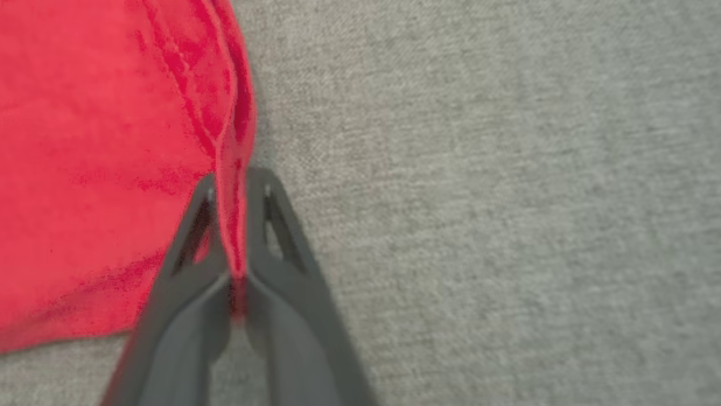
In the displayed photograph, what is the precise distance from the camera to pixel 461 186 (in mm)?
114

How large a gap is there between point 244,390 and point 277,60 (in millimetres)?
68

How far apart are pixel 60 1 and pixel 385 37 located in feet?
0.257

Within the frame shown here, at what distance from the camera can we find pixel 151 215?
4.20 inches

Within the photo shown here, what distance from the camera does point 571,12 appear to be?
131 mm

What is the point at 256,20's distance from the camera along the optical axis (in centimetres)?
13.0

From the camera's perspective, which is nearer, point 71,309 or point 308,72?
point 71,309

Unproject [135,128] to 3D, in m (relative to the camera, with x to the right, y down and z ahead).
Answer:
(-0.046, -0.015, 0.113)

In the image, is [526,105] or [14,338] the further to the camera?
[526,105]

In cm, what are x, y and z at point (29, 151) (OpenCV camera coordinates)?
(-7.0, -1.0, 11.1)

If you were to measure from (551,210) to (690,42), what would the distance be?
4.7 centimetres

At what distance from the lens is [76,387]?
9.8 cm

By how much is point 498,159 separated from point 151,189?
6.6 centimetres

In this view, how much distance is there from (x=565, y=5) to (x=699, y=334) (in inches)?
2.67

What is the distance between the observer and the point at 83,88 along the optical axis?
0.382 feet

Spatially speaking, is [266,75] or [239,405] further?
[266,75]

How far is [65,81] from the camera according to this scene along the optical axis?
117mm

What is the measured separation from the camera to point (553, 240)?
0.110 m

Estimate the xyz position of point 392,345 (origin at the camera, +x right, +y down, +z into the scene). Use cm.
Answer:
(0.5, 2.4, 10.3)

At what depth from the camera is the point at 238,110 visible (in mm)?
113
